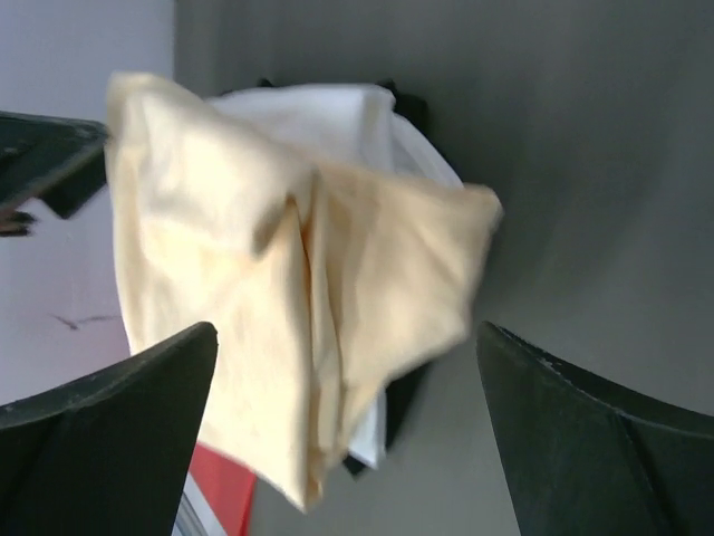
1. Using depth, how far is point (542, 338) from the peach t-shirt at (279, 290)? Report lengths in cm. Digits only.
13.8
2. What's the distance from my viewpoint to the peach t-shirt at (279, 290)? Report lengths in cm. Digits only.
18.2
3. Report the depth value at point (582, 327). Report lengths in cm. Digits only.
21.0
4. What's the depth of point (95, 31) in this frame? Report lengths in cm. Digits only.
53.2
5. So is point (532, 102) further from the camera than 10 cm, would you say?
yes
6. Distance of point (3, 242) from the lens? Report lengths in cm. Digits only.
53.7
